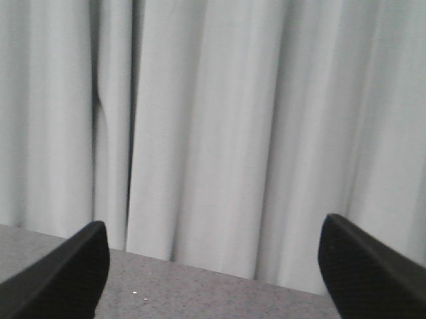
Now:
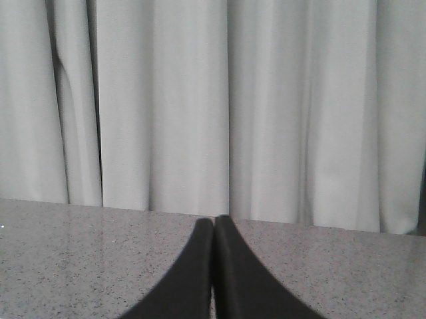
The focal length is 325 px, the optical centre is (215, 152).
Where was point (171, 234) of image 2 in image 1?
[193, 301]
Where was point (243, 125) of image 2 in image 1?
[281, 186]
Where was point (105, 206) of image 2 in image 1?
[127, 251]
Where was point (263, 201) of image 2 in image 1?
[295, 269]
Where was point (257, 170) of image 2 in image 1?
[291, 236]
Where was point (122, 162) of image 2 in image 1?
[150, 209]
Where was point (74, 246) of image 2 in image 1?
hidden
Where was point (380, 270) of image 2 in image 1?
out of view
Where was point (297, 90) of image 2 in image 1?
[346, 157]
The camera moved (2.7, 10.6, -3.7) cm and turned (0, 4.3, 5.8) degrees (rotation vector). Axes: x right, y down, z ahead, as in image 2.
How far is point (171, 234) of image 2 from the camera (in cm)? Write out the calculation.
Same point in image 1: (193, 301)
Lens distortion: small
With the camera's turn undone = (193, 301) rotated by (0, -4.3, -5.8) degrees = (184, 305)
Disparity in y = 305 - 234 = 71 px
Pixels from centre = 305 - 152 = 153 px
Depth = (focal length * move down - pixels from centre * move ahead) / disparity = (325 * 10.6 - 153 * (-3.7)) / 71 = (3445 - (-566.1)) / 71 = 4011.1 / 71 = 56.5 cm
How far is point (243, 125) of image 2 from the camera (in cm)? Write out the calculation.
Same point in image 1: (281, 186)
Lens distortion: small
With the camera's turn undone = (281, 186) rotated by (0, -4.3, -5.8) degrees = (259, 180)
Disparity in y = 180 - 125 = 55 px
Pixels from centre = 180 - 152 = 28 px
Depth = (focal length * move down - pixels from centre * move ahead) / disparity = (325 * 10.6 - 28 * (-3.7)) / 55 = (3445 - (-103.6)) / 55 = 3548.6 / 55 = 64.5 cm
